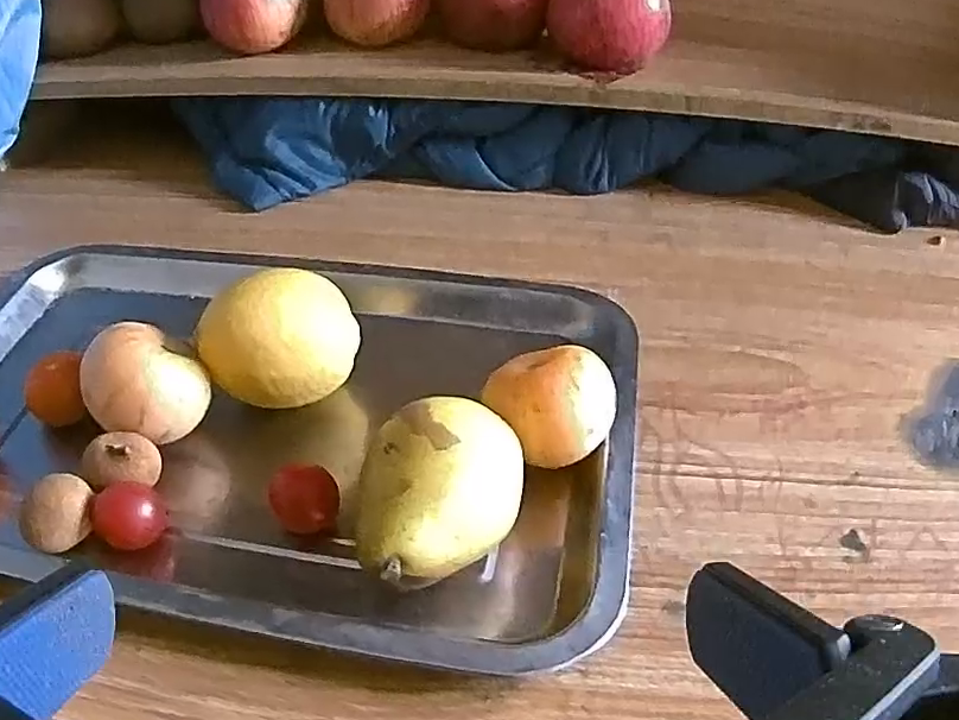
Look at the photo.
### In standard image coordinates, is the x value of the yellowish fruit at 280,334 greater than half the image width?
no

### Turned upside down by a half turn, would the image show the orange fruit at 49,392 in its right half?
yes

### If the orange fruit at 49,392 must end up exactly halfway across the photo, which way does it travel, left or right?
right

